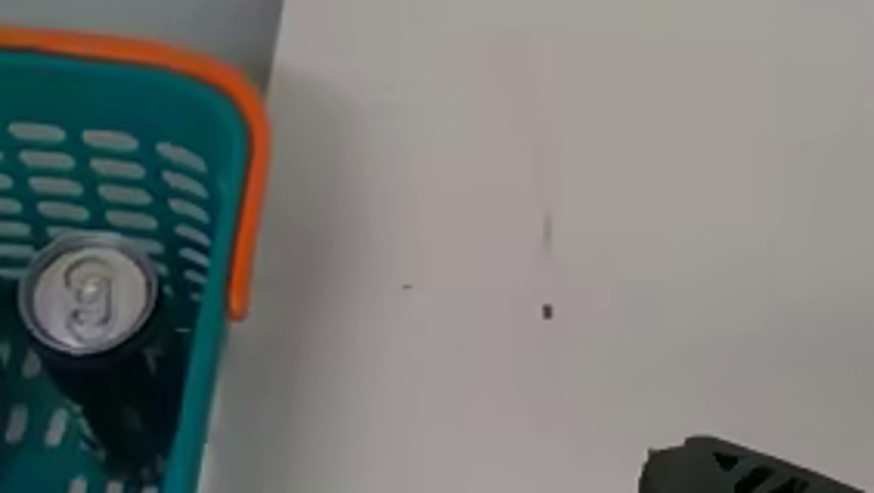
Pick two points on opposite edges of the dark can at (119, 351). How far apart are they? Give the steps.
Physical size ~ 5.1 cm
Endpoints: (54, 379), (175, 329)
Apparent size = sqrt((175 - 54)**2 + (379 - 329)**2) = 131 px
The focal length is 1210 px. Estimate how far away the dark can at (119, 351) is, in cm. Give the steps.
Depth = focal length * physical size / apparent size = 1210 * 5.1 / 131 = 47.1 cm
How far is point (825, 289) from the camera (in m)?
0.492
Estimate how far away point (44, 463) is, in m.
0.610
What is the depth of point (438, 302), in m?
0.492
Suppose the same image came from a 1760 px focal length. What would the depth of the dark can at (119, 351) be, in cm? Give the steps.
Depth = focal length * physical size / apparent size = 1760 * 5.1 / 131 = 68.5 cm
